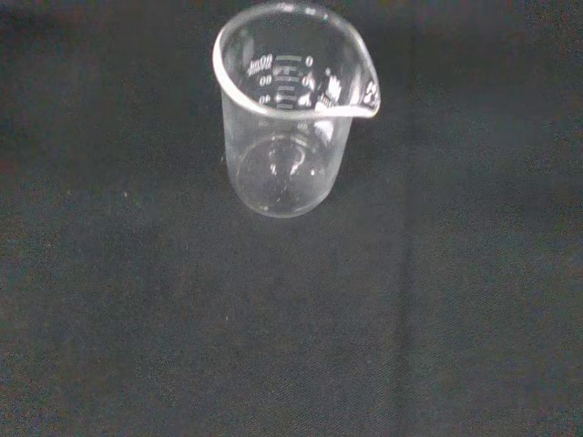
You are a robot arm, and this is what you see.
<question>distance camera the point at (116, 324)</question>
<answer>22.0 centimetres.</answer>
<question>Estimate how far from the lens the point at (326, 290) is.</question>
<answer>23.4 centimetres.</answer>
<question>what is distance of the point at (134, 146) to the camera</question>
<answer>25.9 centimetres.</answer>
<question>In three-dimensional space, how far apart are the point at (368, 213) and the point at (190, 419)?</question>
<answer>11.5 centimetres.</answer>
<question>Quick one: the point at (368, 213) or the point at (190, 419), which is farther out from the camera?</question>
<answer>The point at (368, 213).</answer>
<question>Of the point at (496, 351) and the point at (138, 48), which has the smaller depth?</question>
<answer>The point at (496, 351).</answer>
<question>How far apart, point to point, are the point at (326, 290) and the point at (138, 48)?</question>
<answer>15.8 centimetres.</answer>
